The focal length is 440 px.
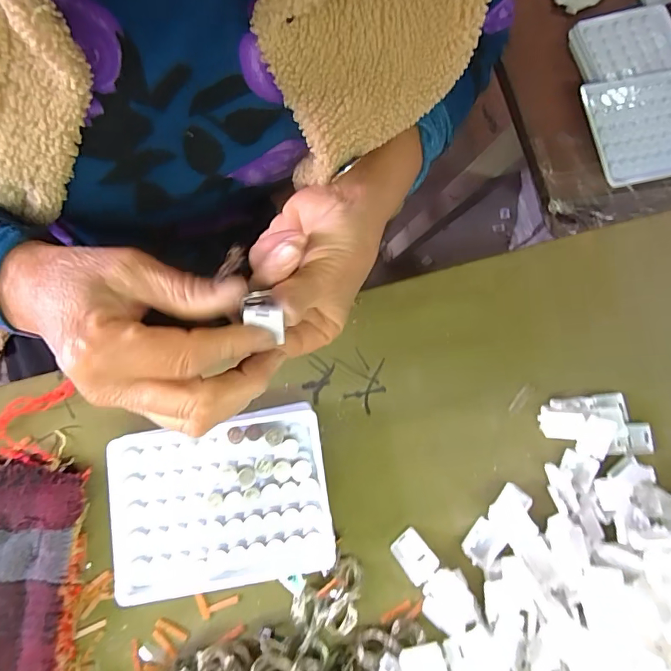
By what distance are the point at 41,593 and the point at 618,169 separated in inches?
20.75

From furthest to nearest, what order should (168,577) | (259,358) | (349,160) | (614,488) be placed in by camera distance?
(614,488) → (168,577) → (349,160) → (259,358)

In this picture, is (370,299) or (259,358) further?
(370,299)

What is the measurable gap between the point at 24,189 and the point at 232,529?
0.23 m

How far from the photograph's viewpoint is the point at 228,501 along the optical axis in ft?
0.92

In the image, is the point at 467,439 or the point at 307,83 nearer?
the point at 307,83

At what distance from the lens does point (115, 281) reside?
0.20 metres

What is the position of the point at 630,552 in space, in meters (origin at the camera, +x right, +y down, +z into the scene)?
(0.176, 0.128, 0.296)

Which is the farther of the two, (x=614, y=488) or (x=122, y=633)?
(x=614, y=488)

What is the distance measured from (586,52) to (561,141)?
84mm

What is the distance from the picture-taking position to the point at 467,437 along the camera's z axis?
1.096 ft

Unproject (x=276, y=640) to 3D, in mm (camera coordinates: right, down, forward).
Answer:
(-38, 187, 296)

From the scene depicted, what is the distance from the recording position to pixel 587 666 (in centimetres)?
28.6

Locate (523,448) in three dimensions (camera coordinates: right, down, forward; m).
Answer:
(0.132, 0.078, 0.338)

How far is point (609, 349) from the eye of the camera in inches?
13.68

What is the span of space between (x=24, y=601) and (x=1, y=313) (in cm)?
17.8

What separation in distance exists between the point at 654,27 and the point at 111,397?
54.5 cm

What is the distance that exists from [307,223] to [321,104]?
0.07 m

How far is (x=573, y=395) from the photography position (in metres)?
0.34

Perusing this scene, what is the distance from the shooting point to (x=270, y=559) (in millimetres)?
285

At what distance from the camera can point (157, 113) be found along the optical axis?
0.748 ft

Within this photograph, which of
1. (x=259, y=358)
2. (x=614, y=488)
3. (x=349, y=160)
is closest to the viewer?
(x=259, y=358)

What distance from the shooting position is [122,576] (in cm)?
27.2
